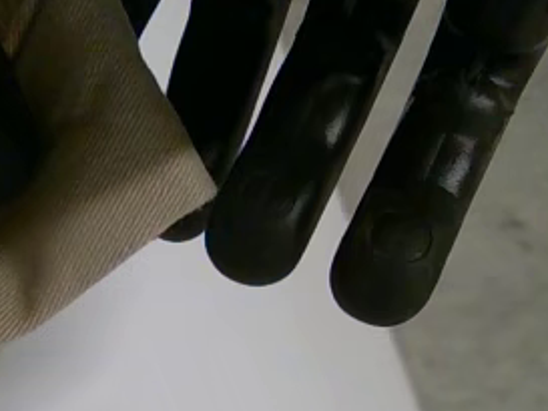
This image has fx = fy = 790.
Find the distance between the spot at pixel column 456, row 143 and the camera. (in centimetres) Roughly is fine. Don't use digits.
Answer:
Thirteen centimetres
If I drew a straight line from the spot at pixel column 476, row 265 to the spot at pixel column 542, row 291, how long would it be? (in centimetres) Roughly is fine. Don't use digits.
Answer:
Five centimetres
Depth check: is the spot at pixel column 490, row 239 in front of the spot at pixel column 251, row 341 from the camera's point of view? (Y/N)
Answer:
N
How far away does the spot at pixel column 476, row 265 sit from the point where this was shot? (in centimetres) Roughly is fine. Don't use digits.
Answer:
Sixty centimetres
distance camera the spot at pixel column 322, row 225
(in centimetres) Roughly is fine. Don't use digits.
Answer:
Fifty-five centimetres
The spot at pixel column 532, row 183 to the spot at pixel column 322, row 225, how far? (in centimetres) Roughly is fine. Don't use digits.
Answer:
Fifteen centimetres
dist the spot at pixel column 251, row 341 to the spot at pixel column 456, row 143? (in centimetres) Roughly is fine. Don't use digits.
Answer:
Twenty-six centimetres
